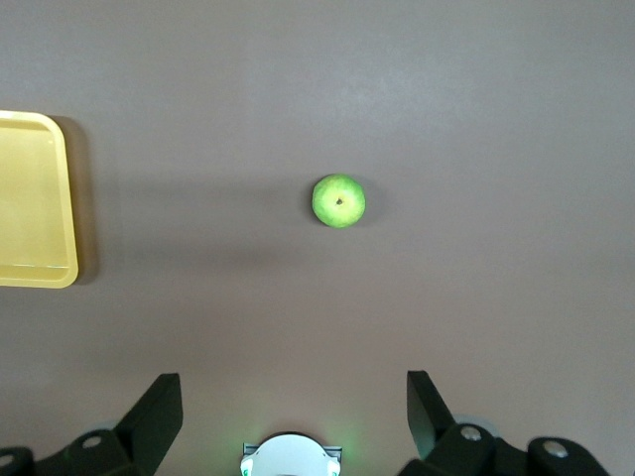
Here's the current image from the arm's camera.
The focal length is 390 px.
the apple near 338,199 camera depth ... 21.0 inches
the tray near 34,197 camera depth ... 23.2 inches
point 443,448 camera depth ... 3.9 inches
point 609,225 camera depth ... 24.3 inches
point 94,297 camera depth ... 25.1 inches
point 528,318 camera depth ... 26.0 inches
